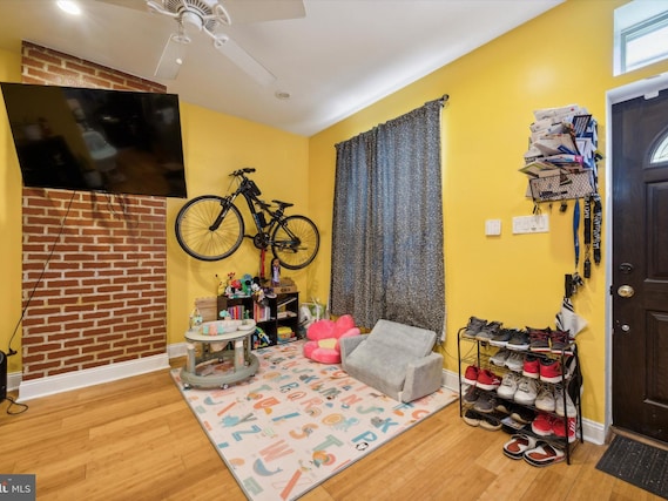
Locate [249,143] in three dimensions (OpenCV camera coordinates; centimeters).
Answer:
(-110, -139, 384)

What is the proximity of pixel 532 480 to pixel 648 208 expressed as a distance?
1710 mm

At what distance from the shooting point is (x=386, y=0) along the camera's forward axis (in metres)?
1.99

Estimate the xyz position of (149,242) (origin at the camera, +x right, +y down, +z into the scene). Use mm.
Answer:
(-1855, -85, 2959)

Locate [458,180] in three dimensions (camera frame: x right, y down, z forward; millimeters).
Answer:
(1065, -606, 2562)

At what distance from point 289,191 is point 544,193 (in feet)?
9.94

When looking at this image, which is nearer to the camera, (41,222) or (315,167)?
(41,222)

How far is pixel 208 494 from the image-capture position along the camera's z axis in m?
1.44

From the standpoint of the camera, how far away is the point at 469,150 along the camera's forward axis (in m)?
2.49

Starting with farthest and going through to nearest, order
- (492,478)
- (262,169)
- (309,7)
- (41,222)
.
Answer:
(262,169)
(41,222)
(309,7)
(492,478)

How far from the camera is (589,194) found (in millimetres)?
1864

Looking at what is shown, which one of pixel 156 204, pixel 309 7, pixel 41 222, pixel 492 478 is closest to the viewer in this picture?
pixel 492 478

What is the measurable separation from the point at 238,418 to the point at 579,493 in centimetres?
195

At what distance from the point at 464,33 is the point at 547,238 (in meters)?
1.67

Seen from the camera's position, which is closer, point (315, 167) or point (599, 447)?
point (599, 447)

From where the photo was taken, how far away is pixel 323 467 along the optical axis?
161 centimetres

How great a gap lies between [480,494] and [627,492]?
0.71m

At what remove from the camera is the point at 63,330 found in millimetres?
2519

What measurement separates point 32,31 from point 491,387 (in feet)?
13.9

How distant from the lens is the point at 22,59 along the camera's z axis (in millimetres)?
2319

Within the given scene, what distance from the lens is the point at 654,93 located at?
5.82 feet

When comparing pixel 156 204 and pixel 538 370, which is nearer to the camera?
pixel 538 370

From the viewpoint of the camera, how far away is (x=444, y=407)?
7.39 feet
